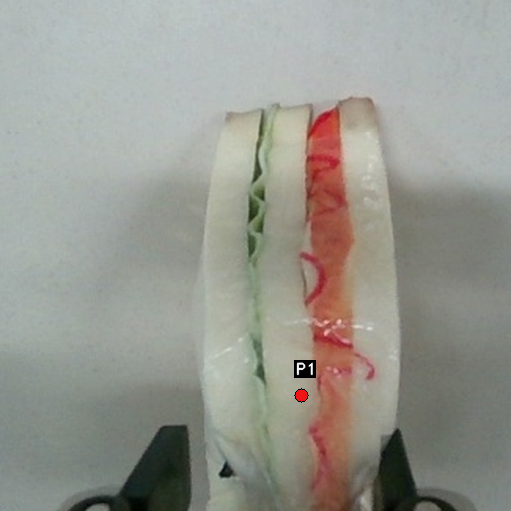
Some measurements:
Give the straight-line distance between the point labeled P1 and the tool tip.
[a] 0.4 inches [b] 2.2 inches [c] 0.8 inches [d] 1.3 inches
d
